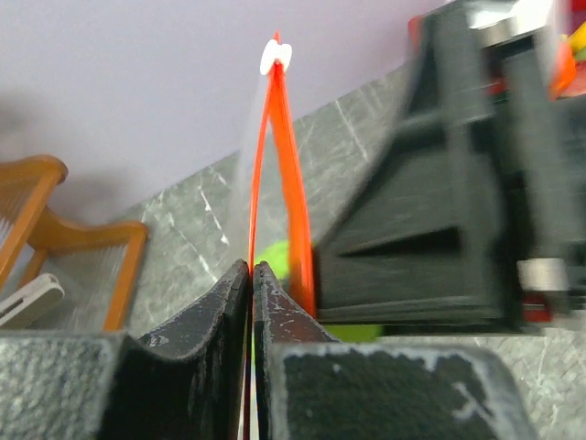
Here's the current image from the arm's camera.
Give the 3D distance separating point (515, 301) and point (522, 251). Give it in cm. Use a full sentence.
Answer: distance from point (515, 301) to point (522, 251) is roughly 1.5 cm
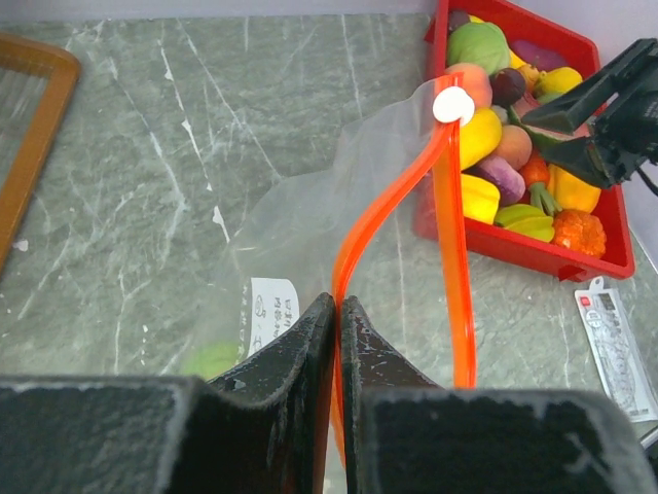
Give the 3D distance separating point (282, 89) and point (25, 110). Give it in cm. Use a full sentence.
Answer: distance from point (282, 89) to point (25, 110) is roughly 28.2 cm
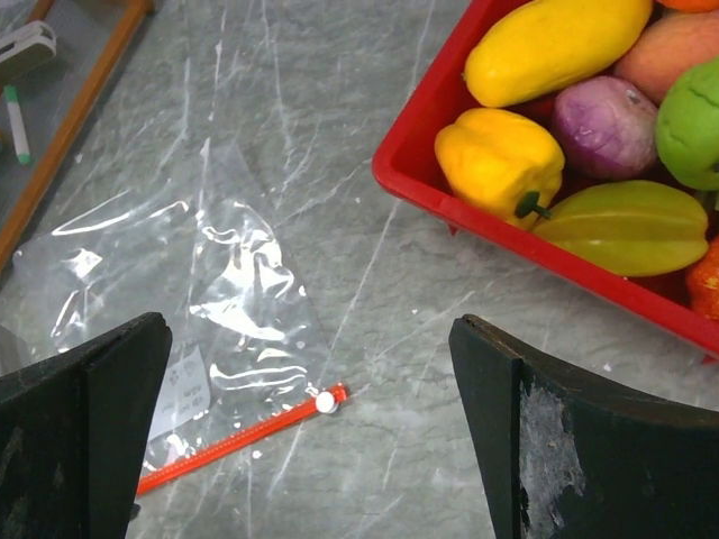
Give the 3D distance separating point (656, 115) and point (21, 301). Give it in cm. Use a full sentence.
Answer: distance from point (656, 115) to point (21, 301) is roughly 60.8 cm
